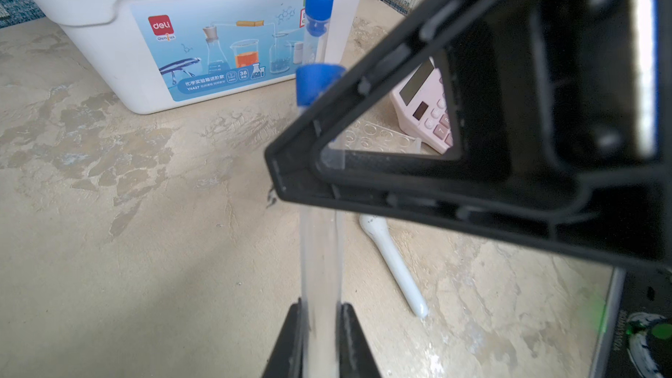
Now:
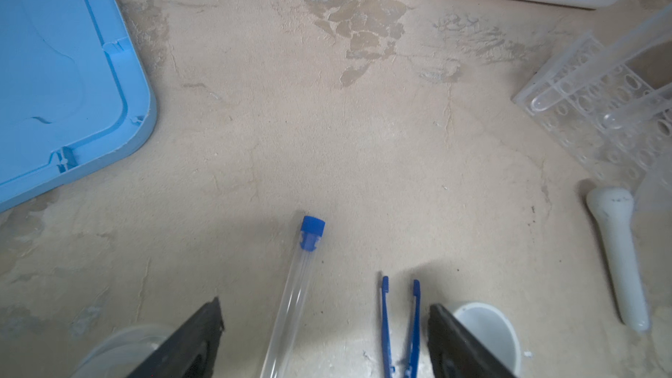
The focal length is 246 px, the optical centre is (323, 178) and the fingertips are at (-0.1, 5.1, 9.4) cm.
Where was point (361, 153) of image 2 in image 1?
[145, 297]
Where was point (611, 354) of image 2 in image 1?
[416, 349]
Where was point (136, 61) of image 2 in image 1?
out of view
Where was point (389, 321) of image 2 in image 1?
out of view
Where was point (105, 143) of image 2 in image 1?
out of view
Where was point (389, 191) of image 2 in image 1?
[181, 321]
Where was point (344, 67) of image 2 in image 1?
[112, 216]
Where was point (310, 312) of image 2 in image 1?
out of view
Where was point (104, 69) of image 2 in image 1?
out of view
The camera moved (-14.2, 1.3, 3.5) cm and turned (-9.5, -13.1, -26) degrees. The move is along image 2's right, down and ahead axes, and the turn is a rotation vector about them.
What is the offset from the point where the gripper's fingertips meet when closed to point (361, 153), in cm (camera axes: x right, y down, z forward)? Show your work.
Match in image 1: (145, 297)
Lens distortion: small
Without the rotation = (145, 297) rotated by (9.5, 13.1, 26) degrees = (204, 177)
Parallax in x = 204 − 361 = -157 px
Pixels from centre = 204 − 323 = -119 px
Depth = (focal length × move right − pixels from centre × move ahead) ÷ parallax = (246 × (-14.2) − (-119) × 3.5) ÷ (-157) = (-3493.2 − (-416.5)) ÷ (-157) = -3076.7 ÷ (-157) = 19.6 cm
Right of the camera ≈ 3.1 cm
Down from the camera ≈ -1.8 cm
Offset = (right, down, depth) − fingertips = (3.1, -1.8, 19.6) − (-0.1, 5.1, 9.4) = (3.2, -6.9, 10.2) cm
Between the fingers? no
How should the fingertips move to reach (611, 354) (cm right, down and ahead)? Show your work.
Match in image 1: (416, 349)
Lens distortion: small
Without the rotation = (416, 349) rotated by (9.5, 13.1, 26) degrees = (393, 339)
Parallax in x = 393 − 611 = -218 px
Pixels from centre = 393 − 323 = 70 px
Depth = (focal length × move right − pixels from centre × move ahead) ÷ parallax = (246 × (-14.2) − 70 × 3.5) ÷ (-218) = (-3493.2 − 245) ÷ (-218) = -3738.2 ÷ (-218) = 17.1 cm
Right of the camera ≈ 20.1 cm
Down from the camera ≈ 11.4 cm
Offset = (right, down, depth) − fingertips = (20.1, 11.4, 17.1) − (-0.1, 5.1, 9.4) = (20.2, 6.3, 7.7) cm
Between the fingers? no
